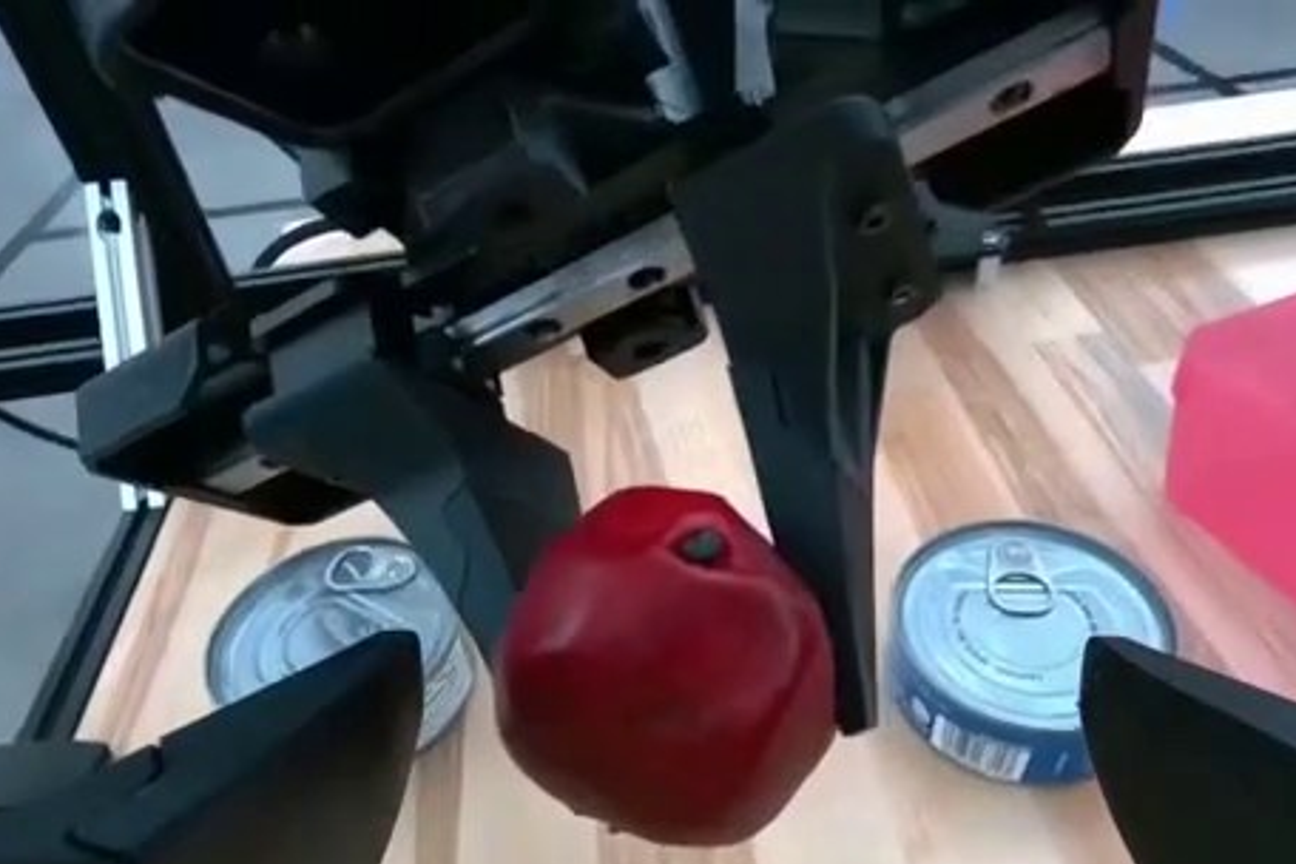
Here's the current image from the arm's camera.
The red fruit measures 4.1 cm across.
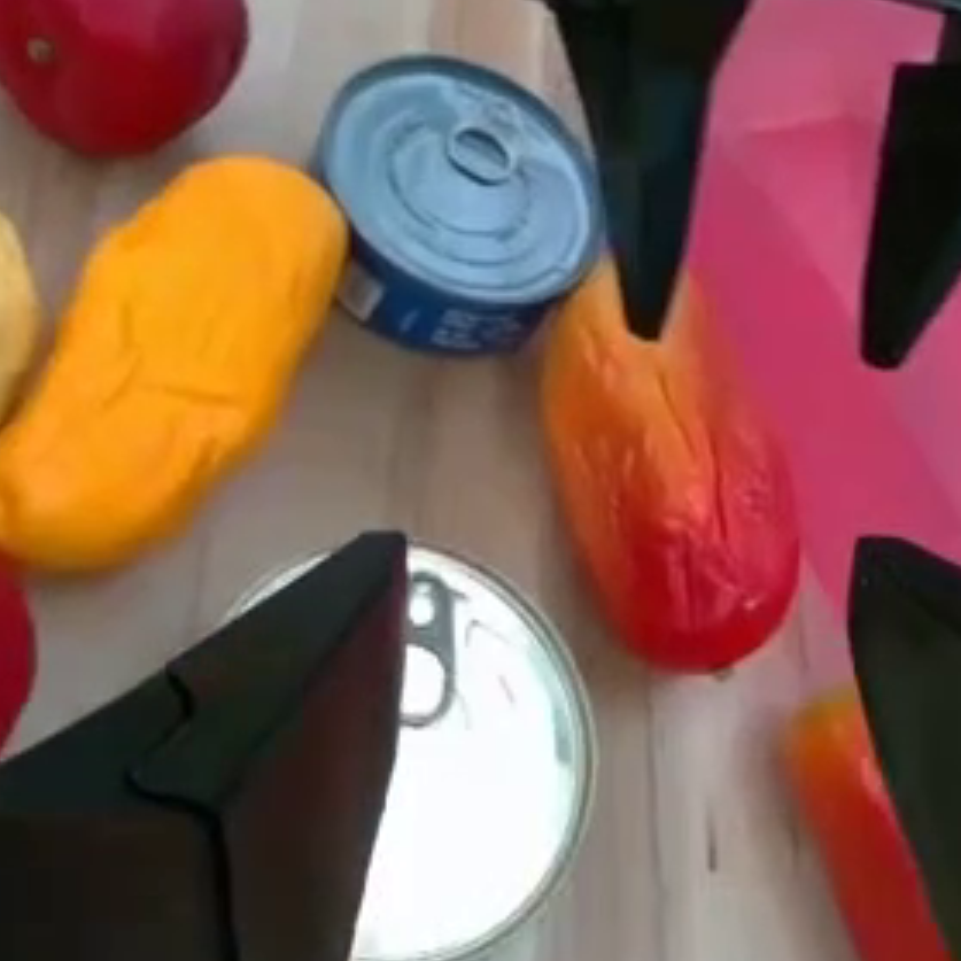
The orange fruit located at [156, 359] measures 4.9 cm across.
